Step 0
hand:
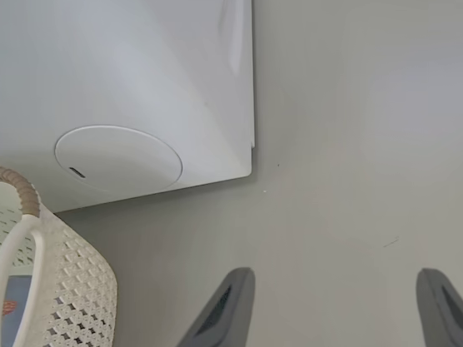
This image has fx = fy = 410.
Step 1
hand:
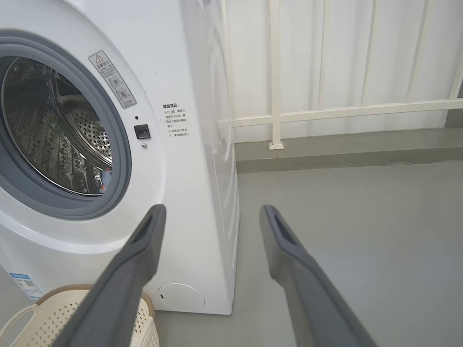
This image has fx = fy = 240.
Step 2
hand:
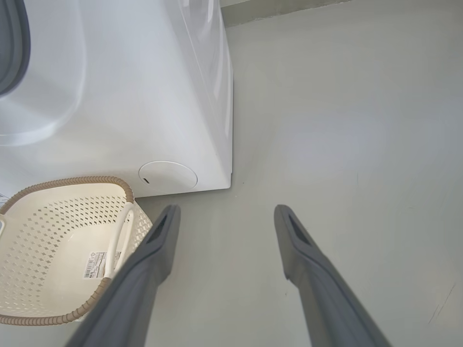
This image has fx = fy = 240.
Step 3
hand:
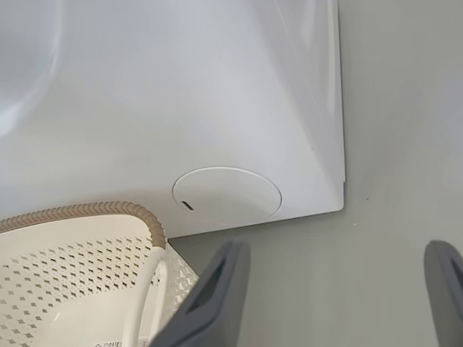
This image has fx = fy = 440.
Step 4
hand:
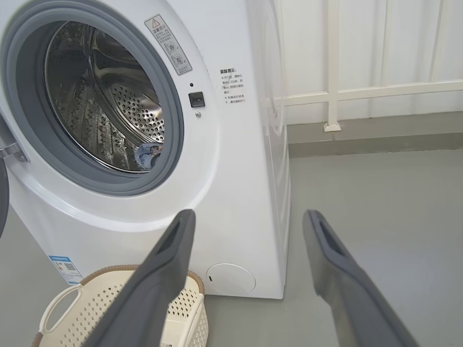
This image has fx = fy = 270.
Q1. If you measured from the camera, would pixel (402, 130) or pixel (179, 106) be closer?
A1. pixel (179, 106)

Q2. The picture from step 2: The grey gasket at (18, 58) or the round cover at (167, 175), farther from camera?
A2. the round cover

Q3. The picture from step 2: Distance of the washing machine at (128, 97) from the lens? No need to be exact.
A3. 29 cm

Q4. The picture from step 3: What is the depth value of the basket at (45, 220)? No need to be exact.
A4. 48 cm

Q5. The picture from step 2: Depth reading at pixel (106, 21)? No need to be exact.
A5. 22 cm

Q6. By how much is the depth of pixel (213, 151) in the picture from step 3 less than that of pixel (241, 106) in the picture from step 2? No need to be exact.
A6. 23 cm

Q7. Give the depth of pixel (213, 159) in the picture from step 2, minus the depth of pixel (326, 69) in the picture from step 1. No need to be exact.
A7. -67 cm

